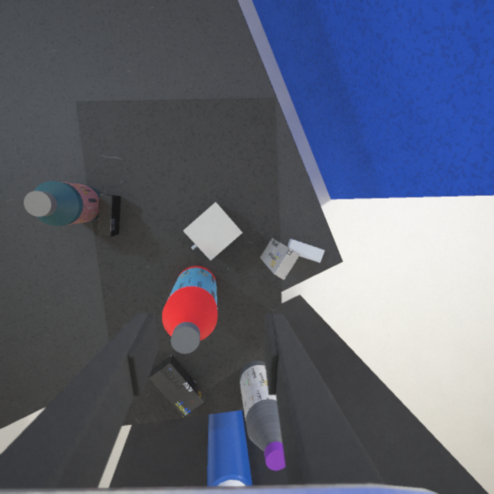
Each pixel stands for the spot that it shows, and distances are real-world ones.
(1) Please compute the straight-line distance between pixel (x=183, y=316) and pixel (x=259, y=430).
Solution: 8.3 inches
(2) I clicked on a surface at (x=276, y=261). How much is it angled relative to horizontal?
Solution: 89 degrees
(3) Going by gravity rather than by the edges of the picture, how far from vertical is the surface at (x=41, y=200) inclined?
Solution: 90 degrees
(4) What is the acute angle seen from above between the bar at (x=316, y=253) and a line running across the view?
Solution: 19 degrees
